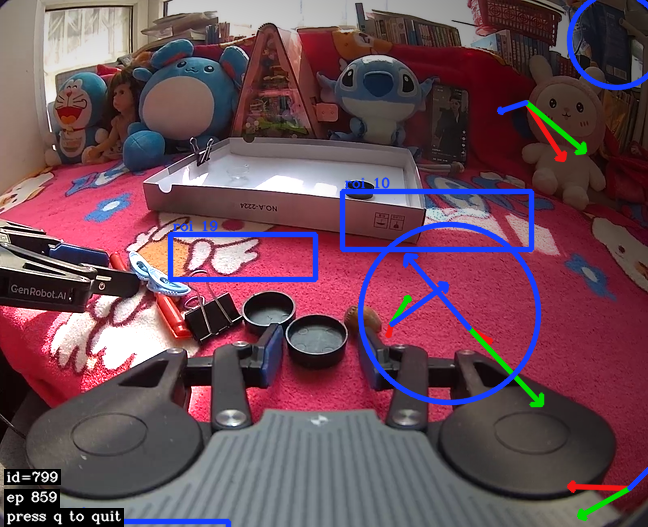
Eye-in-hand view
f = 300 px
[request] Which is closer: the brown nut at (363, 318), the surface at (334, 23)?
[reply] Should be the brown nut at (363, 318).
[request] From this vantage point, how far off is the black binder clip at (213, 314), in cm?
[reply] I'd say 17.6 cm.
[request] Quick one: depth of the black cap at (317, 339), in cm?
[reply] Approximately 16.3 cm.
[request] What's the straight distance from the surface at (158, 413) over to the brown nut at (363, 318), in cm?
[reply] That's roughly 13.5 cm.
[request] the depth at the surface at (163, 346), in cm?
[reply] Its depth is about 16.2 cm.
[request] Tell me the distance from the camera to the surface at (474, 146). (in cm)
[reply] Close to 50.3 cm.
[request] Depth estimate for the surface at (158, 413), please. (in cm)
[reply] Looks like 5.3 cm.
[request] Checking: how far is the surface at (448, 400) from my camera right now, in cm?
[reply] 13.3 cm, roughly.
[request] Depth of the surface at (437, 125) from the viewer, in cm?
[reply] 50.1 cm or so.
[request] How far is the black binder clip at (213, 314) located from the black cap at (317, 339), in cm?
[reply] Just about 6.7 cm.
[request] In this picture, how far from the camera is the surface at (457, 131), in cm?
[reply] About 49.6 cm from the camera.
